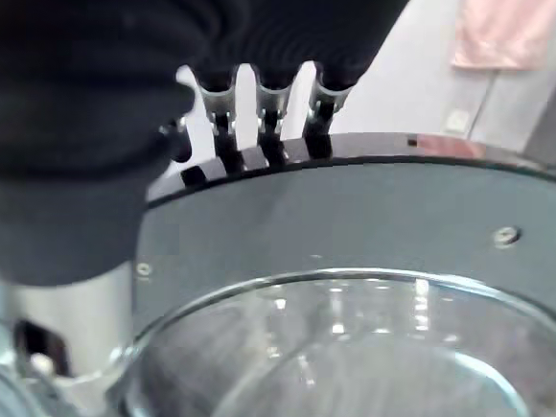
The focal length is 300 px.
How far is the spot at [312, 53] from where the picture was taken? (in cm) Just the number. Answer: 8.3
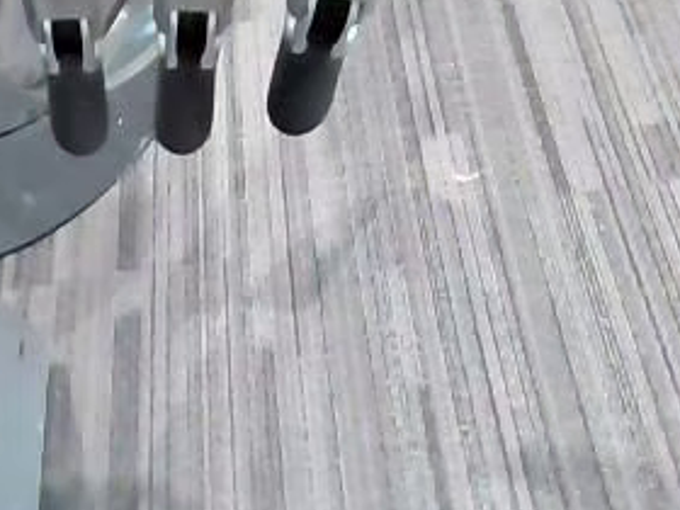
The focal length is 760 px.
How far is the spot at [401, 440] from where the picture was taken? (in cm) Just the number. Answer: 62.2
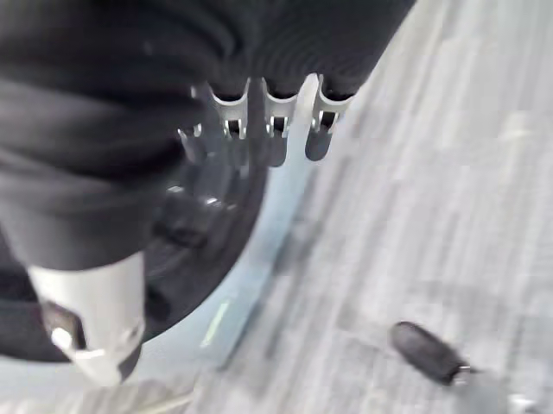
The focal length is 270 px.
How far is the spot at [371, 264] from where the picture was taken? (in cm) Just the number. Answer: 65.1
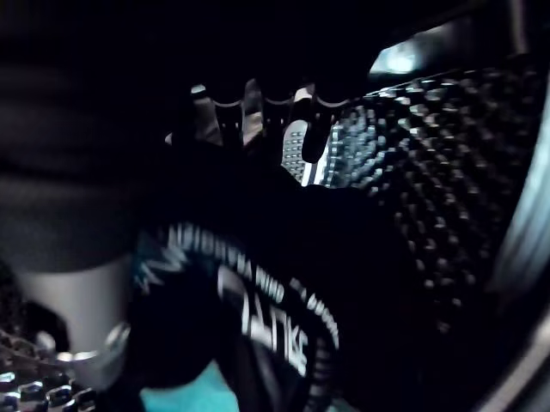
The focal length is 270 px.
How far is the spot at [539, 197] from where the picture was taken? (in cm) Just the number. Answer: 9.9
